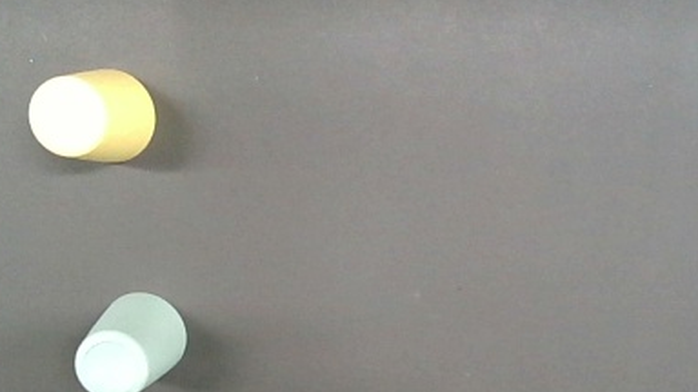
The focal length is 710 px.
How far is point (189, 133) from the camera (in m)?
0.582
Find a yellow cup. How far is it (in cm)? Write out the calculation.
Position in the image: (93, 115)
Edge pixels: (92, 71), (92, 160)
Apparent size = 160 - 71 = 89 px
Physical size ≈ 6.5 cm
Distance from the camera = focal length × physical size / apparent size = 710 × 6.5 / 89 = 51.9 cm
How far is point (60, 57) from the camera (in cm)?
56.9
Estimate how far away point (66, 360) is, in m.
0.619
